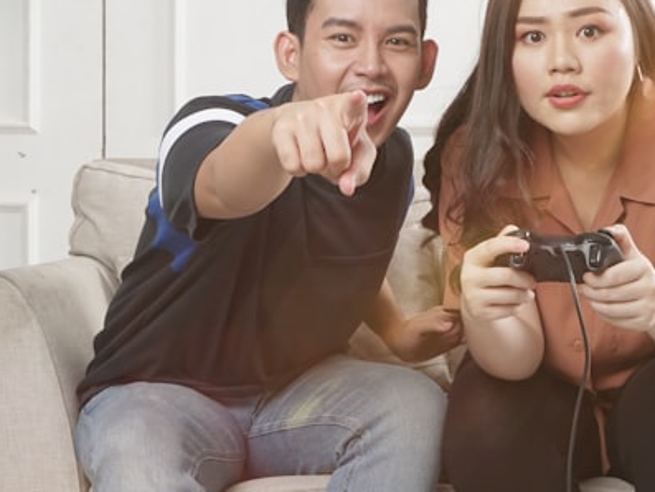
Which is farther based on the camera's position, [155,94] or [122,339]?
[155,94]

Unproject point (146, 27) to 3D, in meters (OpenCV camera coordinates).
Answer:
(-0.35, -0.42, 2.61)

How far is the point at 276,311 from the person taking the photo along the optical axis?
1.72 meters

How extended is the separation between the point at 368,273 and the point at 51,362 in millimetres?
412

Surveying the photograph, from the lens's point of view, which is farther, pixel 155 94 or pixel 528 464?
pixel 155 94

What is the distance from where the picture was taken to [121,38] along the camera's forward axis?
8.60 feet

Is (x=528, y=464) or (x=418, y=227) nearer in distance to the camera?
(x=528, y=464)

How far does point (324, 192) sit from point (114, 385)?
0.36 metres

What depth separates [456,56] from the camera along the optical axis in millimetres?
2543

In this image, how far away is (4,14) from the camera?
2.64 metres

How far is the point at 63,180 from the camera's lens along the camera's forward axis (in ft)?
8.68

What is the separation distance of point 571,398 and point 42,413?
660mm

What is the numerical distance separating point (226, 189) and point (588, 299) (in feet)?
1.40

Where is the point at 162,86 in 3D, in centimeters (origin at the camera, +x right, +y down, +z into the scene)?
(-32, -31, 262)

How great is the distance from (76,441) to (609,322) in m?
0.68

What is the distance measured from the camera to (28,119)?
8.65 ft

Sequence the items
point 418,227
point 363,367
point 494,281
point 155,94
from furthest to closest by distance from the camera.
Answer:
point 155,94, point 418,227, point 363,367, point 494,281

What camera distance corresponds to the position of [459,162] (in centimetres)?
168

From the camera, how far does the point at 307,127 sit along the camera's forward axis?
121 cm

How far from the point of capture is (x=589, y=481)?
1.64 m

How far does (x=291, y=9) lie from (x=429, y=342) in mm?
480

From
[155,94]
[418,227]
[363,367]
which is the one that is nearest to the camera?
[363,367]

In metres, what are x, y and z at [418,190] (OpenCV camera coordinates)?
(0.15, -0.09, 2.16)
